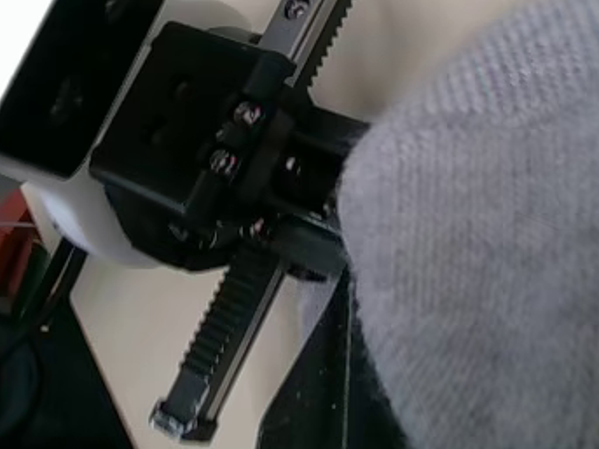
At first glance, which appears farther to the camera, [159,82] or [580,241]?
[159,82]

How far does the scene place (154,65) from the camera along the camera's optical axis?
0.13m

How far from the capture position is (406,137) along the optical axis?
0.219 feet

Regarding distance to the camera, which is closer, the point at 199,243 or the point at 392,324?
the point at 392,324

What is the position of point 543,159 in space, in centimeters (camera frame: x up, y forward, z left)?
(0.6, 6.0, -2.2)

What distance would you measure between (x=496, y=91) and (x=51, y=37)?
0.06 meters

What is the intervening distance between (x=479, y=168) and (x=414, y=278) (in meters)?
0.01

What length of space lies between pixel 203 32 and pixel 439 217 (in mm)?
84

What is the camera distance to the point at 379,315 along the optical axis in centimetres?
6.4

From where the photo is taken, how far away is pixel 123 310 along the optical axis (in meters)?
0.28

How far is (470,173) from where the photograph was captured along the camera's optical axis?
2.43 inches

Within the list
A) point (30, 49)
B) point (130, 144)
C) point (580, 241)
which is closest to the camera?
point (580, 241)

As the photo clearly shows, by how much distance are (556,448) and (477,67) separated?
3.6cm

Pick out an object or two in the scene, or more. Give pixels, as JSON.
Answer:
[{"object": "knit", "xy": [566, 273]}]

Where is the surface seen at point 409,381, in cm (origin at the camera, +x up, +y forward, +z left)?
(-1.4, 6.2, -1.0)

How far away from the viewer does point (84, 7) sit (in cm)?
9.0

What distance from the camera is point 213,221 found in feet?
0.42

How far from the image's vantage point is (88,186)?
5.24 inches
